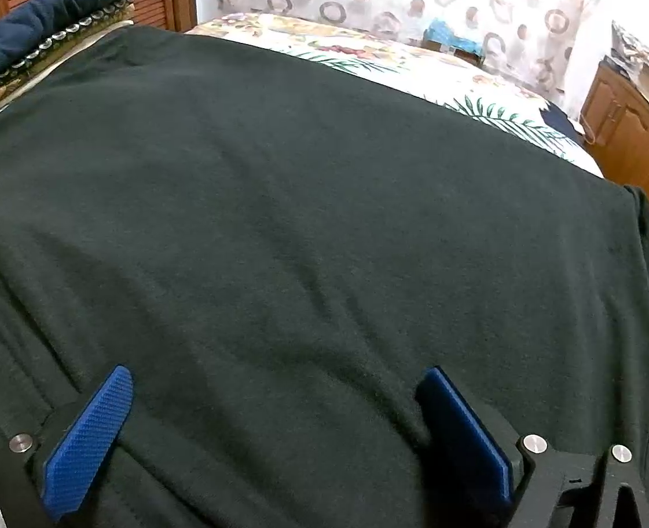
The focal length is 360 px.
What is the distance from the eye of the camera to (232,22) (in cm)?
116.7

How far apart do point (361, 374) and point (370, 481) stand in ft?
0.11

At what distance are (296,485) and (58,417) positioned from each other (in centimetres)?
6.5

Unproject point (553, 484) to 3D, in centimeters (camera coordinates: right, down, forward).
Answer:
(5.0, 4.5, 5.4)

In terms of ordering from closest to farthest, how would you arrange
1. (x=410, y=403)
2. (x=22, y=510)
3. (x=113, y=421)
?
(x=22, y=510)
(x=113, y=421)
(x=410, y=403)

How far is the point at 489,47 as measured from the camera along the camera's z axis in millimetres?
1532

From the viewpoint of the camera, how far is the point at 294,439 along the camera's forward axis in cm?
9.5

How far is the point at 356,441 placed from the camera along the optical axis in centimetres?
9.7

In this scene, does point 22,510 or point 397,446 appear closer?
point 22,510

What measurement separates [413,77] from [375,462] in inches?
45.32

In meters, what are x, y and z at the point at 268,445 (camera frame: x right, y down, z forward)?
(-0.015, 0.051, 0.092)

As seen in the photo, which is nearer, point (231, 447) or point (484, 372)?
point (231, 447)

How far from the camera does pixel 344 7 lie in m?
1.62

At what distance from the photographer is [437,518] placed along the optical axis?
0.08 meters

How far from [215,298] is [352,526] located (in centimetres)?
8.5

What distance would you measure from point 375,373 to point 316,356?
19 mm

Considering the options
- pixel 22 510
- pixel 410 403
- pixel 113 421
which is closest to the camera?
pixel 22 510

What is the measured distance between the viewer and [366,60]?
1.04 m

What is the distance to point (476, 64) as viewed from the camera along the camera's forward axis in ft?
4.87

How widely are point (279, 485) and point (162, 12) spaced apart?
137.2 cm

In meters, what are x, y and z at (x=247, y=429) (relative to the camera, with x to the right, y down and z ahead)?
(-0.021, 0.048, 0.094)

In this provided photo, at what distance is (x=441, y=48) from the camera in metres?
1.51
